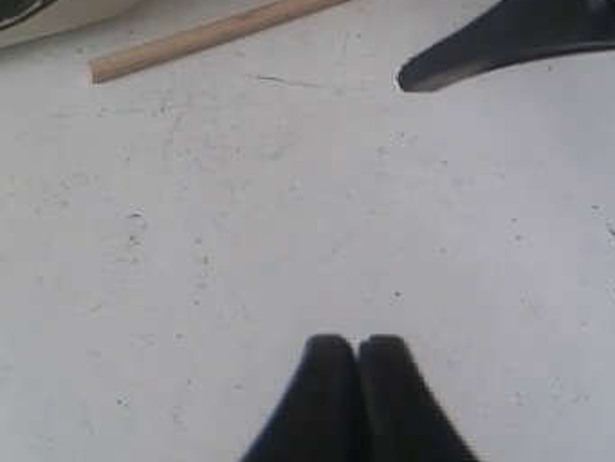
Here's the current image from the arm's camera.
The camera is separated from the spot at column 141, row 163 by 12.4 inches.
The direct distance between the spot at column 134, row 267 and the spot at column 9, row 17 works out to 3.7 inches.
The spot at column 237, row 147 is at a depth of 12.9 inches.
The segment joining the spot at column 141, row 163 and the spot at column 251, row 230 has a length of 1.8 inches.
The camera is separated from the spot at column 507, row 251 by 13.0 inches.
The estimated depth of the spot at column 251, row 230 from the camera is 12.3 inches.
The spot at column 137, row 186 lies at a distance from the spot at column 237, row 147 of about 1.6 inches.
